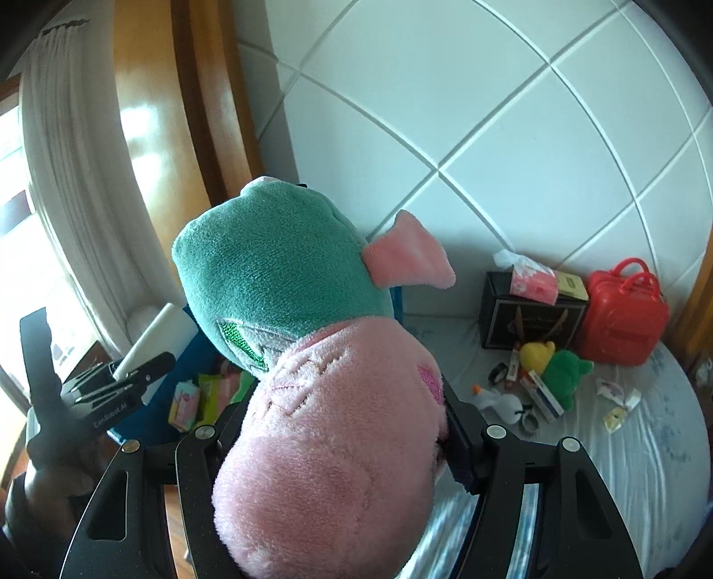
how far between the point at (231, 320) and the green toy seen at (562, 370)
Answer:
approx. 65.2 centimetres
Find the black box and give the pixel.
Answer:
(530, 316)
